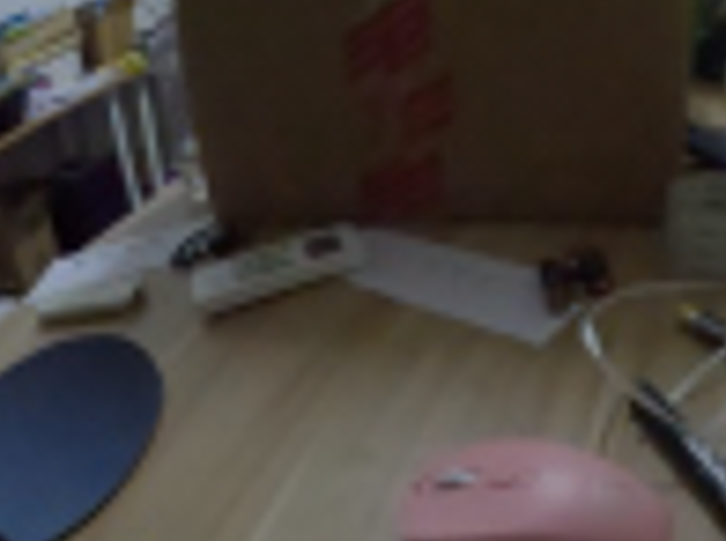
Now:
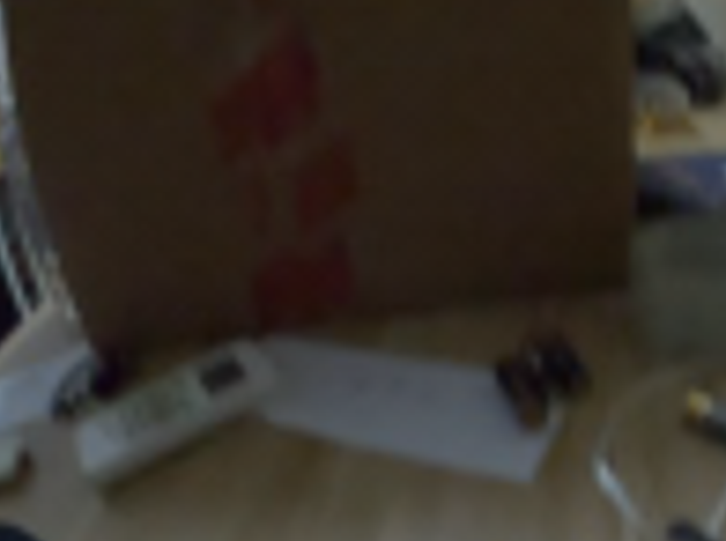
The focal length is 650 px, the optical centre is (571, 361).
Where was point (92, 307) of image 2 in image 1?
[221, 186]
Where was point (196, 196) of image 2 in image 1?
[322, 105]
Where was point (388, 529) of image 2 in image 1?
[425, 362]
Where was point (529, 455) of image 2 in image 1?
[547, 329]
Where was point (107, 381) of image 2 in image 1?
[224, 244]
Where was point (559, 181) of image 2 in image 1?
[617, 128]
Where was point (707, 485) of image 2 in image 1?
[679, 369]
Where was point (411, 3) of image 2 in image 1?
out of view
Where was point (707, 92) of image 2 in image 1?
out of view
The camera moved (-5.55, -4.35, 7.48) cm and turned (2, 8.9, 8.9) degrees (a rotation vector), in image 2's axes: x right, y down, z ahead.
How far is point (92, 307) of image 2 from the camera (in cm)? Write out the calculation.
Match in image 1: (221, 186)
Lens distortion: too large to triangulate
Depth by eye ≈ 37.1 cm
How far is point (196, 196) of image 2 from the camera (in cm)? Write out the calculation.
Match in image 1: (322, 105)
Lens distortion: too large to triangulate
Depth by eye ≈ 34.5 cm
